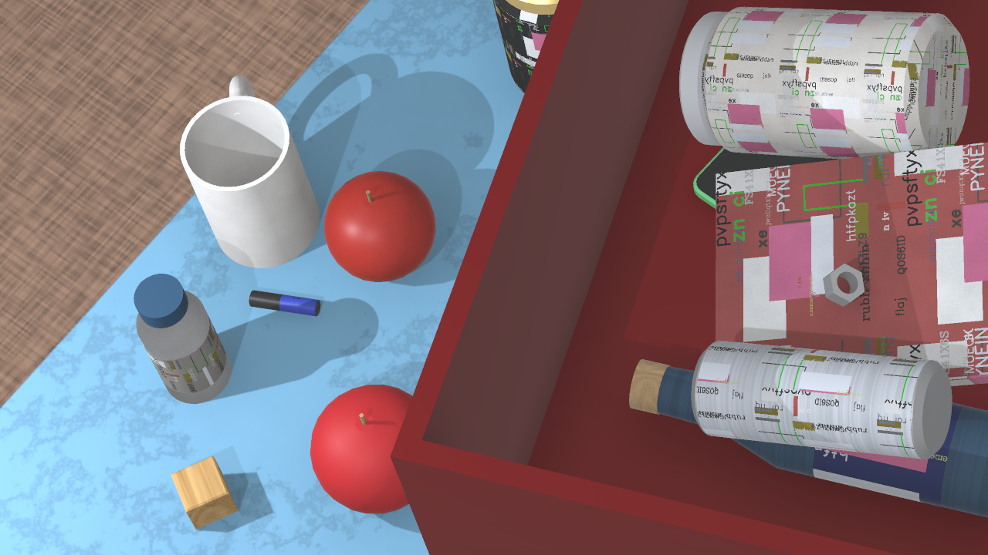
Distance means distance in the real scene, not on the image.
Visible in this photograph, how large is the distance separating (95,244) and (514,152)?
1299 millimetres

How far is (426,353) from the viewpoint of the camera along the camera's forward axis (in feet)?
5.780

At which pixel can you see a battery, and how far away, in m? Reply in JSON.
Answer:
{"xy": [284, 303], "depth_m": 1.782}

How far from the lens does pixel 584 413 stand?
172.3 cm

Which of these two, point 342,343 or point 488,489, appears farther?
point 342,343

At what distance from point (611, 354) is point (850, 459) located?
0.180m

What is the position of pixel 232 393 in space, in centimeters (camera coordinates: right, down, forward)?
(-16.2, 7.2, 176.7)

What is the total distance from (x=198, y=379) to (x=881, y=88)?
1.497 ft

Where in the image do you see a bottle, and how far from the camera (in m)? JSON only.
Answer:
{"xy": [181, 340], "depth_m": 1.702}

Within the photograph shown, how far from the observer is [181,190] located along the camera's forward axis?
2.816 metres

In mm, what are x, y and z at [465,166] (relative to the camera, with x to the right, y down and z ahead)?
(-18, -71, 1823)

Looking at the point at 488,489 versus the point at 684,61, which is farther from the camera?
the point at 684,61

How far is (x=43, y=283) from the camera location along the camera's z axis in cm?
278.5

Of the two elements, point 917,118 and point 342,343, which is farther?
point 342,343

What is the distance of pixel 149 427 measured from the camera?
176.4cm

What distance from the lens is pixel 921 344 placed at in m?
1.565

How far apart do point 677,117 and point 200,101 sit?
1.128 meters

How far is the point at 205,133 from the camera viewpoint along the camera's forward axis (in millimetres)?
1770

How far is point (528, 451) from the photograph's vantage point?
1707mm
